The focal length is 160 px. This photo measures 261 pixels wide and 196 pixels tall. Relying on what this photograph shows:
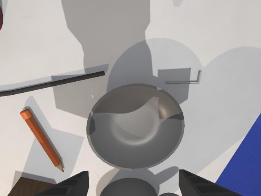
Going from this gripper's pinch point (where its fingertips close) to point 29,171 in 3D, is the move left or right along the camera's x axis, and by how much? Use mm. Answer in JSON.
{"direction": "left", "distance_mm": 131}

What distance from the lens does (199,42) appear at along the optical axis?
17.1 cm

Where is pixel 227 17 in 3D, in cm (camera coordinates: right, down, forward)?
(9.8, -8.2, 16.5)

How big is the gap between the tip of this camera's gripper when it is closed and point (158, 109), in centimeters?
8.3

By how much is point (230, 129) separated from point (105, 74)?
17.2 cm

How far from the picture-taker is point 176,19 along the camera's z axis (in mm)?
162

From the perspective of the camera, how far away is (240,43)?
175mm

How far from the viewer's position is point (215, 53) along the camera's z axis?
176 millimetres

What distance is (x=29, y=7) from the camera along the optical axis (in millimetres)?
149

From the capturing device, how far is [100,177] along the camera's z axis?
220 millimetres

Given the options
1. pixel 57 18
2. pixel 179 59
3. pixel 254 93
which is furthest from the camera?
pixel 254 93

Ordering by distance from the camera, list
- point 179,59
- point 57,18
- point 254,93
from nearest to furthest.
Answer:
1. point 57,18
2. point 179,59
3. point 254,93

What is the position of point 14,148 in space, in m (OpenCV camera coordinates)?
(-0.138, 0.060, 0.195)

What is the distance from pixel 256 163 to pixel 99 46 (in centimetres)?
155.5

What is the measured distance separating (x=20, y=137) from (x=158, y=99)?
0.544 ft

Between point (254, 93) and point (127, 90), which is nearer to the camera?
point (127, 90)

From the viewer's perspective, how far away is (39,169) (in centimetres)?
20.8

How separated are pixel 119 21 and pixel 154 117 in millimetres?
109

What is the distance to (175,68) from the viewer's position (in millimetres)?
178

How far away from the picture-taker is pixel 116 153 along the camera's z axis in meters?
0.19

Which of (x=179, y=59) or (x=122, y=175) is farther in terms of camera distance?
(x=122, y=175)

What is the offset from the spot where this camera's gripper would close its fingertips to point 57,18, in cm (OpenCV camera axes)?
(-7.2, -13.7, 2.7)

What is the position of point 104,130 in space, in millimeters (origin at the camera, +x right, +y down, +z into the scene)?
(-30, 37, 188)

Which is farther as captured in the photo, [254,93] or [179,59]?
[254,93]

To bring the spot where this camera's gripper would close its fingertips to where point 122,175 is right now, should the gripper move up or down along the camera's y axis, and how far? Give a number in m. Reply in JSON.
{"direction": "down", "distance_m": 0.043}

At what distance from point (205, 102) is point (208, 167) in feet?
0.33

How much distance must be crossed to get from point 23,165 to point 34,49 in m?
0.14
